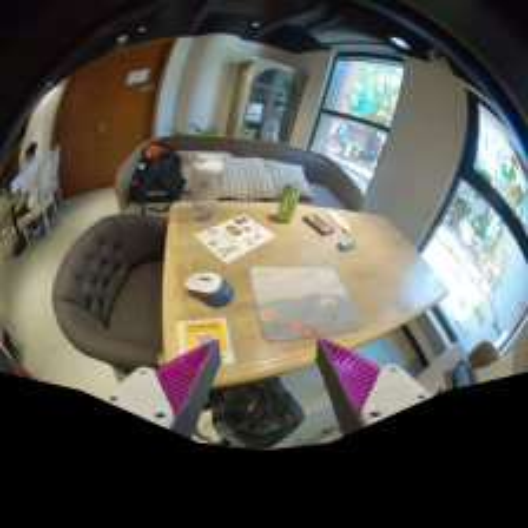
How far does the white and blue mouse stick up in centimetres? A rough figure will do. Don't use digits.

four centimetres

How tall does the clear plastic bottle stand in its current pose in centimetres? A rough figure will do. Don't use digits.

twenty-one centimetres

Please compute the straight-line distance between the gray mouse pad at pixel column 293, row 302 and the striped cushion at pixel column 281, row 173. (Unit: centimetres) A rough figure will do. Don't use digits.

one hundred thirty-three centimetres

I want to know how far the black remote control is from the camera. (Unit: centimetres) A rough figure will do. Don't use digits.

seventy-nine centimetres

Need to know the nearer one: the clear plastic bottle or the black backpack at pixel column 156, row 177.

the clear plastic bottle

